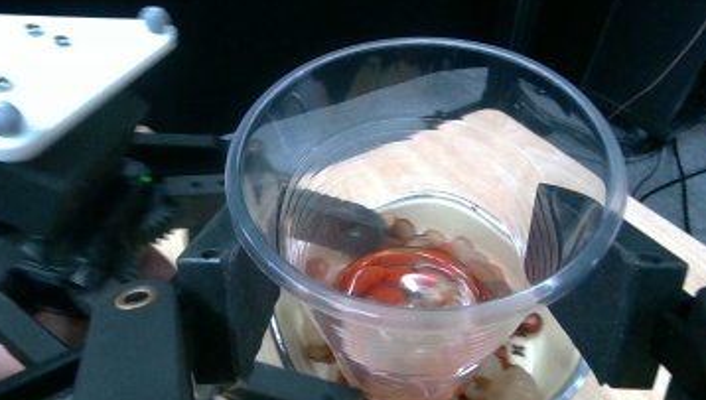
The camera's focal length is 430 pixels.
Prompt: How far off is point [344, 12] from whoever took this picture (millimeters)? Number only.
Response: 1104

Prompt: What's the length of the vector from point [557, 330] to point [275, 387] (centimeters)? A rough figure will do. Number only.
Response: 16

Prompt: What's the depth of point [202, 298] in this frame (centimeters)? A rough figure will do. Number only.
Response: 7

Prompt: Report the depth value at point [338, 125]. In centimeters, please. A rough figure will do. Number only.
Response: 12

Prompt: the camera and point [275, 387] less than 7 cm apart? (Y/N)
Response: N

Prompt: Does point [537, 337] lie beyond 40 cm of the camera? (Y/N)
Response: N

